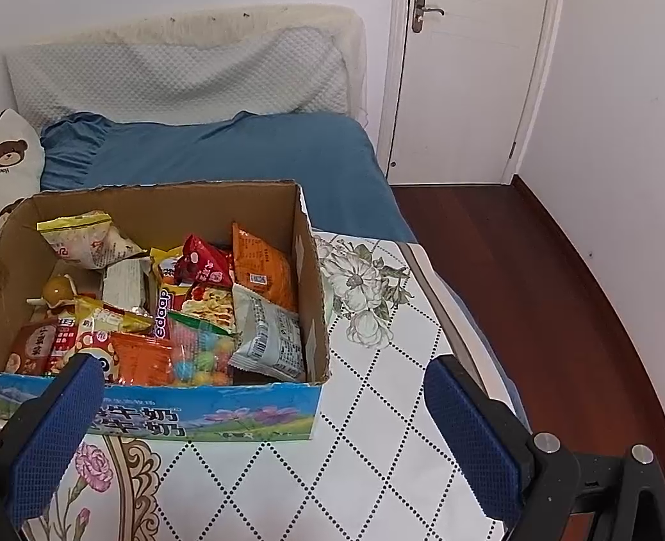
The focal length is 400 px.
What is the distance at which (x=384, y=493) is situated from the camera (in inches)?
11.91

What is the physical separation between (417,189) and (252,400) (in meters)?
1.991

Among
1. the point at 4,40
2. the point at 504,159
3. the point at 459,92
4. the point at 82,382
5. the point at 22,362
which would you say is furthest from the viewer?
the point at 504,159

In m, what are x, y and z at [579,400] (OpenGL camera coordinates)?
(0.991, -0.514, -1.274)

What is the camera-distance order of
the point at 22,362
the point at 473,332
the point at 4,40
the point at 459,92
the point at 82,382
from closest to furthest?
the point at 82,382, the point at 22,362, the point at 473,332, the point at 4,40, the point at 459,92

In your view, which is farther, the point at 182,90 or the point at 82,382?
the point at 182,90

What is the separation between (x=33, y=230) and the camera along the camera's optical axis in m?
0.378

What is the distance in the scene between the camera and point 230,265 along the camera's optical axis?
0.416 meters

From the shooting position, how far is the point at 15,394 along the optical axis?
0.232 m

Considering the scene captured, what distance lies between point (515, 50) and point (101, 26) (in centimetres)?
195.0

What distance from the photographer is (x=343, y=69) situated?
1486 millimetres

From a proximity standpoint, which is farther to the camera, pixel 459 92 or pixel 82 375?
pixel 459 92

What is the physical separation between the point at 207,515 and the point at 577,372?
157.7cm

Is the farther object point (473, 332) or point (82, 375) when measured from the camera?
point (473, 332)

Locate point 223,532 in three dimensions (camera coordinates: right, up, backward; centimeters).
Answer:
(-7.7, -21.6, -26.2)

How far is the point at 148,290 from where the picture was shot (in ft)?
1.334

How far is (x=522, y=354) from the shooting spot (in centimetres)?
141.0

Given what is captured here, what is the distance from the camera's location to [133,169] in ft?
3.977

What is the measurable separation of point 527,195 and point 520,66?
0.752m

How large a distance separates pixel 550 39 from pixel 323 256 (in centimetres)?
199.2

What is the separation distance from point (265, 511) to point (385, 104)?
5.910 feet

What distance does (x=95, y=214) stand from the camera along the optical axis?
0.359 meters

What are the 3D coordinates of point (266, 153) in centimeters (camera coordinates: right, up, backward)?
(-22.3, 40.8, -132.7)
